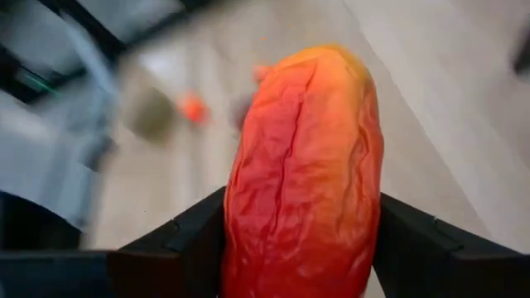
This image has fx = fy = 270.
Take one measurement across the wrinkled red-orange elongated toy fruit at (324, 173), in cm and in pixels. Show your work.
Physical size ≈ 4.5 cm
Opposite edges: (234, 170), (379, 175)
Apparent size = sqrt((379 - 234)^2 + (175 - 170)^2) = 145 px
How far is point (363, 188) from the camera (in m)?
0.077
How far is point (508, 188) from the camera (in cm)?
19.8
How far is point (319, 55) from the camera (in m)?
0.093
